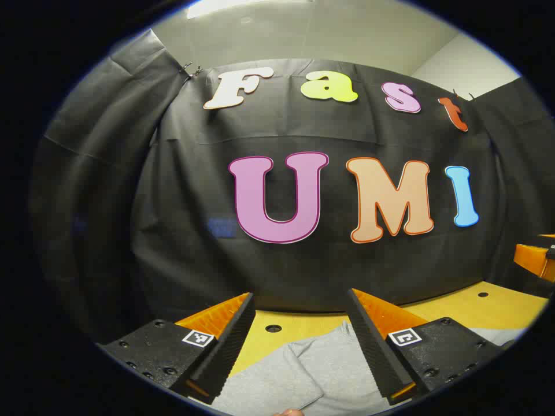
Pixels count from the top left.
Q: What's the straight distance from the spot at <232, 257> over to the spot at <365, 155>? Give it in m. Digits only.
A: 0.622
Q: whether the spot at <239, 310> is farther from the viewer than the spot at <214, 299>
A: No.
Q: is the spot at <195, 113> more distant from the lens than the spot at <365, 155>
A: Yes.
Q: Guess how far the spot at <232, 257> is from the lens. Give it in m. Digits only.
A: 0.607
